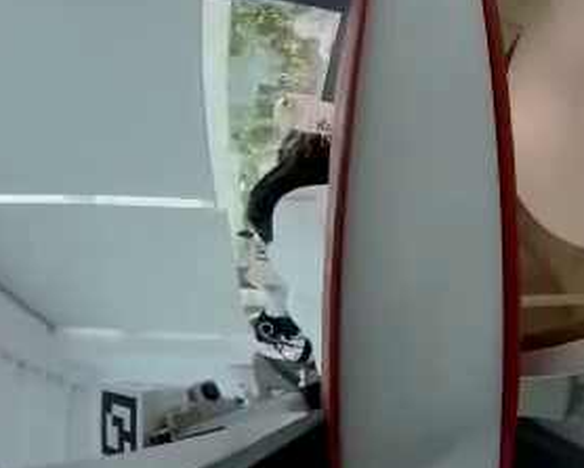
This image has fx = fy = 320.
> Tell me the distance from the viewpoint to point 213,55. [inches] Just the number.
35.6
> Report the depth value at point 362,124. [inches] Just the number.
3.4
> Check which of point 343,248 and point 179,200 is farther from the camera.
point 179,200
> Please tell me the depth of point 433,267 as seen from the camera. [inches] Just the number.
2.9
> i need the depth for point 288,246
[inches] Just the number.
32.7
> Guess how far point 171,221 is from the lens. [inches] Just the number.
57.8
